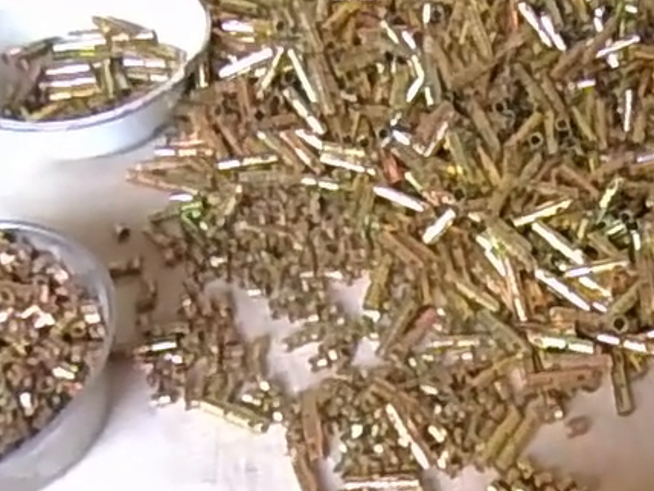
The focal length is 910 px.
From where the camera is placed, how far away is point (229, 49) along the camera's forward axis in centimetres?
67.0

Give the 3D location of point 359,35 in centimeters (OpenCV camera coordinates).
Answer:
(2.6, -15.2, 65.7)

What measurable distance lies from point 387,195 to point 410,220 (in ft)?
0.08

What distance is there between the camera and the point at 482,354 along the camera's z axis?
534 millimetres

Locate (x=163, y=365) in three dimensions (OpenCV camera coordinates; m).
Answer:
(-0.088, 0.067, 0.559)

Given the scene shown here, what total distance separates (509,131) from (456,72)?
0.194 feet

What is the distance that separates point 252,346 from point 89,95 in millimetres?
255

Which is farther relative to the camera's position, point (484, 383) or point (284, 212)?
point (284, 212)

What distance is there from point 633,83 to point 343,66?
0.693 feet

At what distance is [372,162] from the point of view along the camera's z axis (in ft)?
2.05

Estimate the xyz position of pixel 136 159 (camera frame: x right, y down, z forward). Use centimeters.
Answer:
(-12.5, -6.2, 66.7)

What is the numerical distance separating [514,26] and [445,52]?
5.6 centimetres

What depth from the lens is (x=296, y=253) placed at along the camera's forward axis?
59.9 cm

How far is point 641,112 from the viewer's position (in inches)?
24.58

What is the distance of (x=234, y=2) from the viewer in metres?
0.70

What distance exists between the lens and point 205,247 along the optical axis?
61.3 centimetres

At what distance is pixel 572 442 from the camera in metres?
0.49

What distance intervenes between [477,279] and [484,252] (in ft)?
0.06

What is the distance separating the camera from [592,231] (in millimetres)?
548
